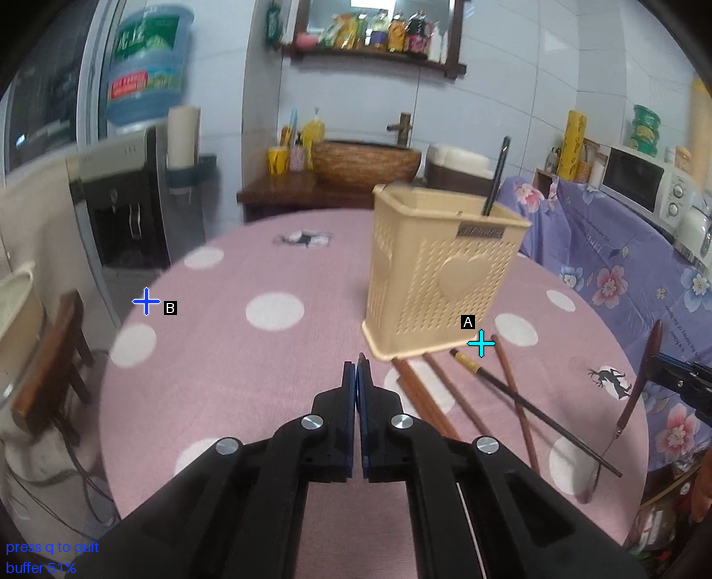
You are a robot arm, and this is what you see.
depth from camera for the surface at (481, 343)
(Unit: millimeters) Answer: 304
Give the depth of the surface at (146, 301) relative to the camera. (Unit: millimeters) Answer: 298
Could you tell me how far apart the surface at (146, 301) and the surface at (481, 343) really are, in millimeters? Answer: 446
